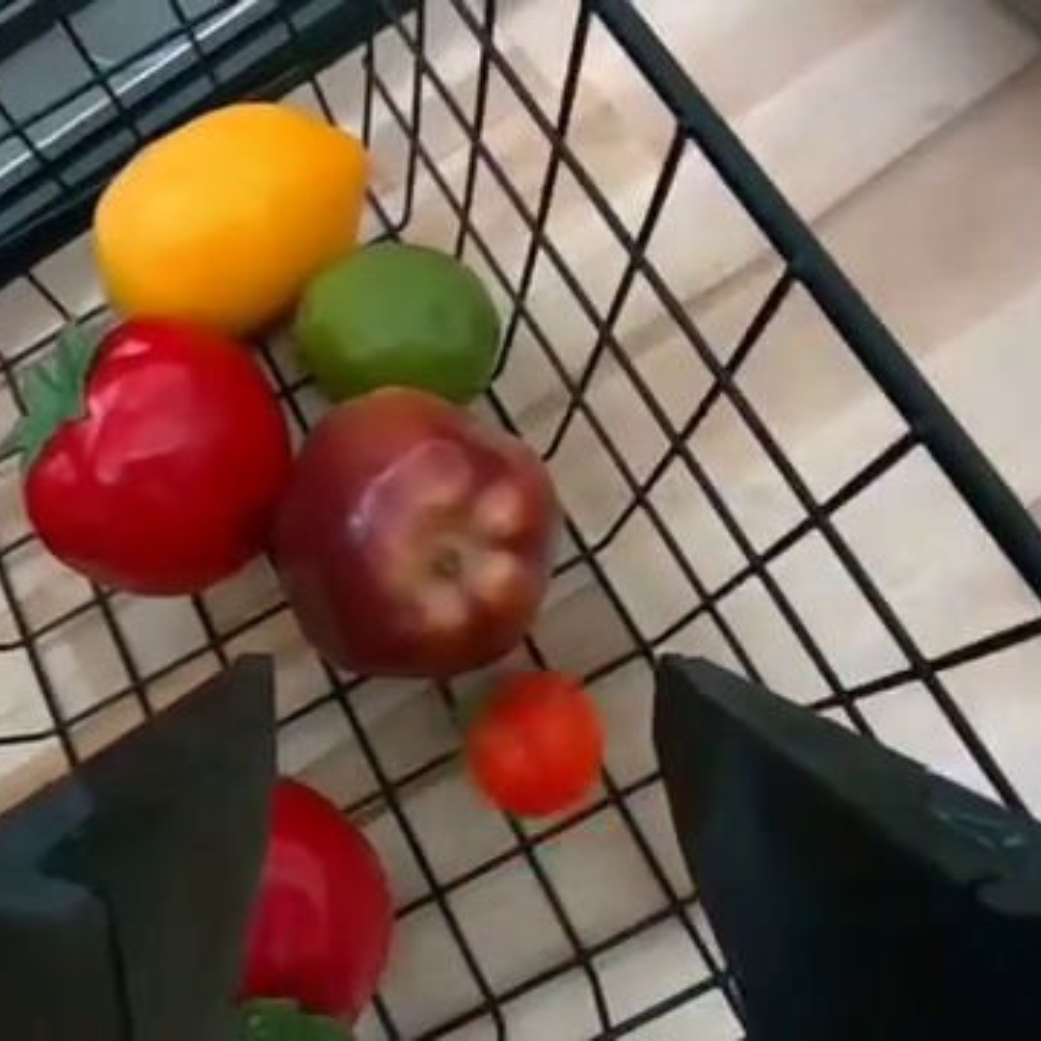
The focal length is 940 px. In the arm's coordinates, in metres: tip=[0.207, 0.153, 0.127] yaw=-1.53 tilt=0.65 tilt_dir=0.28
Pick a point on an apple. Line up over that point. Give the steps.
Apple: at (414, 533)
Where the gripper would land: (516, 747)
Error right in the image ≈ -0.016 m
Error up in the image ≈ 0.038 m
Image right, in the arm's axes = (cos(yaw), sin(yaw)) = (cos(-1.53), sin(-1.53)) = (0.041, -0.999)
Image up, in the arm's axes = (-sin(yaw), cos(yaw)) = (0.999, 0.041)
Move = error right × image right + error up × image up = -0.016 × (0.041, -0.999) + 0.038 × (0.999, 0.041) = (0.037, 0.018) m
Goal = tip + move = (0.207, 0.153) + (0.037, 0.018) = (0.244, 0.171) m
Distance to move = √(0.037² + 0.018²) = 0.041 m
Already lined up (within 0.02 m)? 0.041 ≥ 0.02, so no
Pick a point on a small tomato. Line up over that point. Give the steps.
Small tomato: at (536, 744)
Where the gripper would land: (516, 747)
Error right in the image ≈ 0.004 m
Error up in the image ≈ 0.000 m
Image right, in the arm's axes = (cos(yaw), sin(yaw)) = (cos(-1.53), sin(-1.53)) = (0.041, -0.999)
Image up, in the arm's axes = (-sin(yaw), cos(yaw)) = (0.999, 0.041)
Move = error right × image right + error up × image up = 0.004 × (0.041, -0.999) + 0.000 × (0.999, 0.041) = (0.000, -0.004) m
Goal = tip + move = (0.207, 0.153) + (0.000, -0.004) = (0.207, 0.149) m
Distance to move = √(0.000² + (-0.004)²) = 0.004 m
Already lined up (within 0.02 m)? 0.004 < 0.02, so yes
